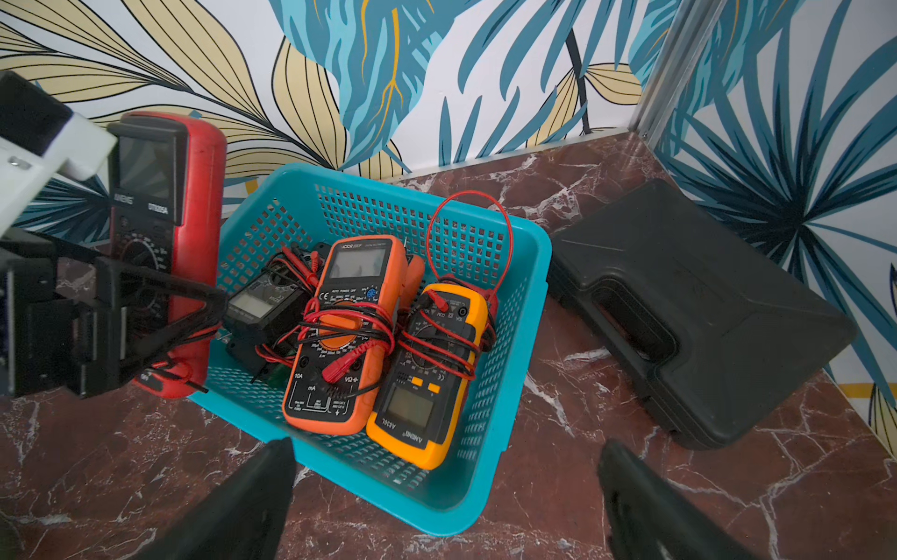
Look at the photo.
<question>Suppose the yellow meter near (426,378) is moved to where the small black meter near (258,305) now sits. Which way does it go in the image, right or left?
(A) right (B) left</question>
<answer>B</answer>
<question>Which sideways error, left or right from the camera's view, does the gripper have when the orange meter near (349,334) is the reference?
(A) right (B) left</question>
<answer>A</answer>
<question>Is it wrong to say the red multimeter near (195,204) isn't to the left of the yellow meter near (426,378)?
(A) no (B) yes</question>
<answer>B</answer>
